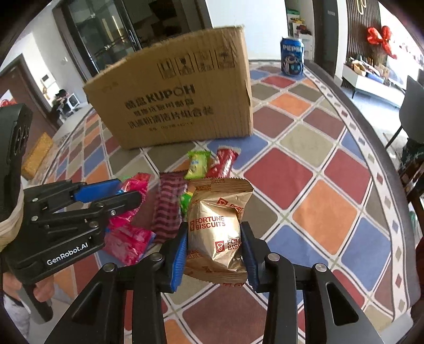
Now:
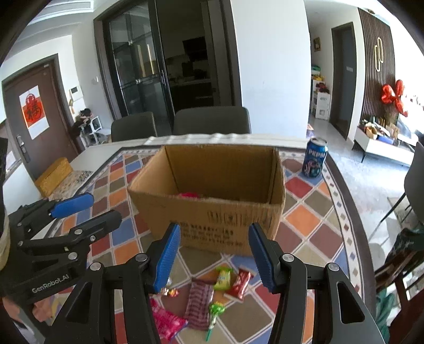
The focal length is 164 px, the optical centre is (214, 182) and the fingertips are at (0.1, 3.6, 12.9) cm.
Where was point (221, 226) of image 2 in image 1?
[177, 81]
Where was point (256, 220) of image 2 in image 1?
[213, 54]
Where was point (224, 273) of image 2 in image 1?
[197, 156]
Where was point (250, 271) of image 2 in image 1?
[231, 148]
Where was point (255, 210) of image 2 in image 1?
[207, 38]
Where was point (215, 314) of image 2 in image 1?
[185, 208]
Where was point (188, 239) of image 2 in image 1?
[151, 127]
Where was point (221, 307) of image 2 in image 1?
[192, 195]
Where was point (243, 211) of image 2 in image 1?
[194, 45]
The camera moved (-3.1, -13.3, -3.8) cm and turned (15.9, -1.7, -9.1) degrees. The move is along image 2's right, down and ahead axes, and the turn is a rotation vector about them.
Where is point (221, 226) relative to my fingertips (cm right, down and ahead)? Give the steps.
Match in image 1: (177, 81)
Lens distortion: too large to triangulate
Depth ≈ 21.9 cm
Right of the camera ≈ 1.0 cm
Down from the camera ≈ 6.1 cm
Offset = (right, down, depth) - fingertips = (1.0, 6.1, 21.9) - (0.1, 3.6, 12.9) = (0.9, 2.5, 9.0) cm
Between the fingers? no
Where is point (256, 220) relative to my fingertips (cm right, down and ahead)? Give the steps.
Match in image 1: (213, 54)
Lens distortion: too large to triangulate
Depth ≈ 19.3 cm
Right of the camera ≈ 5.2 cm
Down from the camera ≈ 4.6 cm
Offset = (right, down, depth) - fingertips = (5.2, 4.6, 19.3) - (0.1, 3.6, 12.9) = (5.1, 1.0, 6.4) cm
Between the fingers? no
